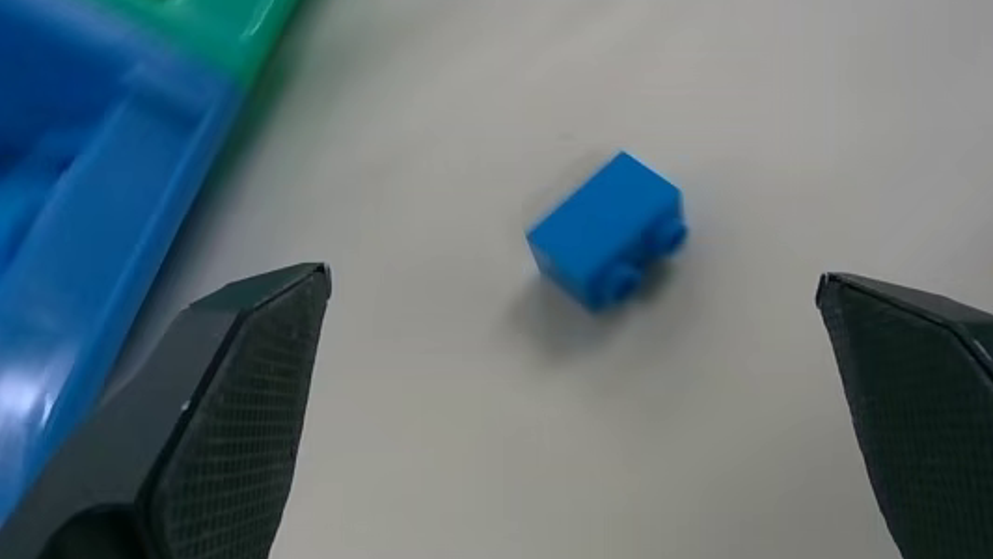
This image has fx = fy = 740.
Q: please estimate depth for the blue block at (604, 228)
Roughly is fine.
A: 0.17 metres
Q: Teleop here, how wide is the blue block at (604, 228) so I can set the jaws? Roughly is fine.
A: 0.03 metres
